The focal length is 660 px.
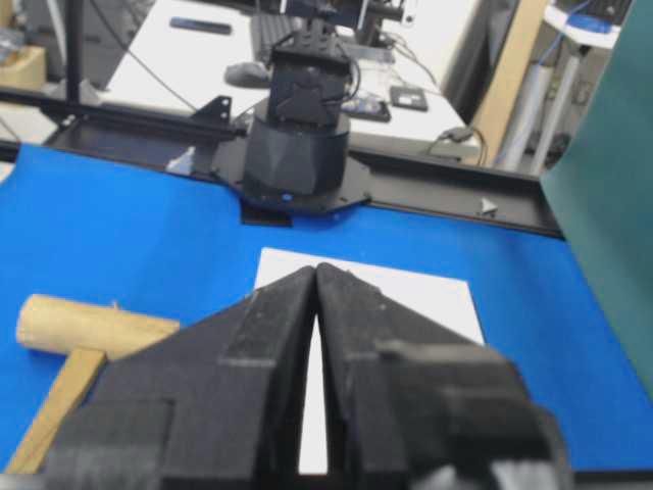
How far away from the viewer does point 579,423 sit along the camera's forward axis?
55.8 cm

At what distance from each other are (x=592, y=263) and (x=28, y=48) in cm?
256.6

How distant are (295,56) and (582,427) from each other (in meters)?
0.439

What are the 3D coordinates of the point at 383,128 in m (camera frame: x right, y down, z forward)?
(0.110, -0.229, 1.201)

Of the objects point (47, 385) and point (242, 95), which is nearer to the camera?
point (47, 385)

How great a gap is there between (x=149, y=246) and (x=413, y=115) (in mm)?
752

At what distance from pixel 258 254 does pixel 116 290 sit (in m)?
0.155

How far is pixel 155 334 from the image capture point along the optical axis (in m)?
0.501

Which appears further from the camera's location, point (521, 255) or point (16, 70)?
point (16, 70)

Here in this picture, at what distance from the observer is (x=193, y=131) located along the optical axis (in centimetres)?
93.0

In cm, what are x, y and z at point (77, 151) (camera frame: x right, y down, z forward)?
(-30.7, -12.9, 83.1)

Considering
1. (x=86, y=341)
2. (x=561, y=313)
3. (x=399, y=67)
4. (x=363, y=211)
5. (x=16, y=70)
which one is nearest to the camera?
(x=86, y=341)

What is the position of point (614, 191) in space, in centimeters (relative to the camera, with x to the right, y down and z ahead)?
(31.7, -6.9, 71.8)

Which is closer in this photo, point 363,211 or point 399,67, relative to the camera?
point 363,211

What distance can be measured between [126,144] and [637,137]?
614 millimetres

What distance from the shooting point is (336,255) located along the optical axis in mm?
721

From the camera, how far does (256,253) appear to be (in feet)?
2.284

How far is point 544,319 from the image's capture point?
68.3 cm

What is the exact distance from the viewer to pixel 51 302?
50.9cm

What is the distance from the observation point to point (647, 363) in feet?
2.051

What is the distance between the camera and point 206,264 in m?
0.664

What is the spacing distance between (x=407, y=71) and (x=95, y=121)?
840 mm

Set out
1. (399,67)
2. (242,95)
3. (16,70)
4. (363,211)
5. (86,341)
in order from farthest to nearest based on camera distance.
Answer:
(16,70)
(399,67)
(242,95)
(363,211)
(86,341)
